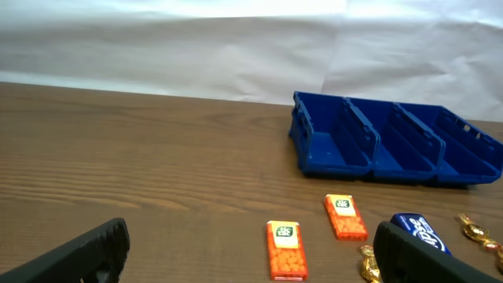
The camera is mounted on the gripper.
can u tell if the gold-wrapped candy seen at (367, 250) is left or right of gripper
right
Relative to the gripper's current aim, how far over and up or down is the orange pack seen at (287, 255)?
right 4 cm; down 15 cm
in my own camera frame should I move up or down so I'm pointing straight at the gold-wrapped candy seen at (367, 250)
down
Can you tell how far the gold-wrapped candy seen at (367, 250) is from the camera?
approx. 29 cm
